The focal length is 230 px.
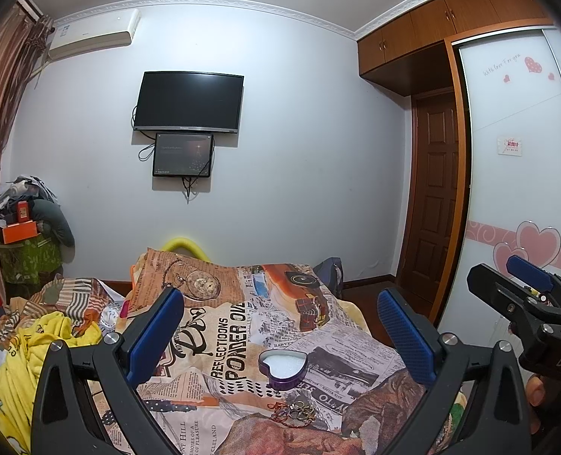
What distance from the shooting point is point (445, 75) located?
3.995 feet

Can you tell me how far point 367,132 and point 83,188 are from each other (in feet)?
7.80

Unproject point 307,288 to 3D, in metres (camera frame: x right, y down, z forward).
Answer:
(0.108, 0.249, 0.913)

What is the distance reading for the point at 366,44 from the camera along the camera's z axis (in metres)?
1.54

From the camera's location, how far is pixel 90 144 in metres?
1.14

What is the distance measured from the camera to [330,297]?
830 millimetres

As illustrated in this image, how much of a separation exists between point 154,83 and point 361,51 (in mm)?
1835

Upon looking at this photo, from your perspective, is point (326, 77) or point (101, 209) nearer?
point (101, 209)

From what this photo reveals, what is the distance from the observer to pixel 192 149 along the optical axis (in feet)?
4.48

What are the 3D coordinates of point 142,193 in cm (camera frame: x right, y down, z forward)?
(-94.5, -23.0, 136.6)

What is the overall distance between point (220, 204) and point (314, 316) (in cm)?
113.3

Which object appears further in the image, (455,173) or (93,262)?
(455,173)

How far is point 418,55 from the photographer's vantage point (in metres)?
1.11

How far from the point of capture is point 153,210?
1.42 metres

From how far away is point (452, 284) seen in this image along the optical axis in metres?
1.07

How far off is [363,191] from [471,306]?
135.3 cm

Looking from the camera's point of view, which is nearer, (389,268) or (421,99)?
(421,99)

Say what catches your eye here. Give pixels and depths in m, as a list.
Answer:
- bed (318, 316): 0.673 m
